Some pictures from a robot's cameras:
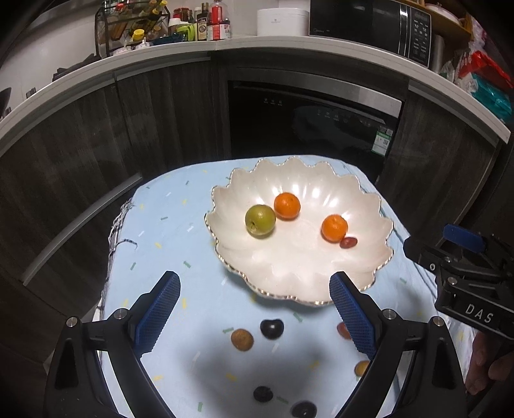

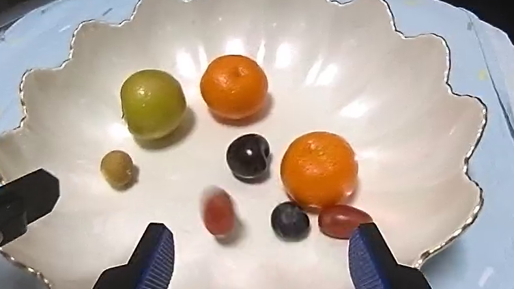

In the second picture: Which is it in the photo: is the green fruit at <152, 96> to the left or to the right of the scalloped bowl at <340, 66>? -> Left.
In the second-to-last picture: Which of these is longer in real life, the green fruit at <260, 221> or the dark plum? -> The green fruit.
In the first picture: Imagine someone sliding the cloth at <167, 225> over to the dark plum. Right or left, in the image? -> Right.
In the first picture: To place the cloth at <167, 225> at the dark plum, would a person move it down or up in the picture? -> Down.
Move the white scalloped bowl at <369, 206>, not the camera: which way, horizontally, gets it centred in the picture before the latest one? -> Left.
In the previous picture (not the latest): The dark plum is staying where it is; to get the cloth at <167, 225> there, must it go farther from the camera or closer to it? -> Closer.
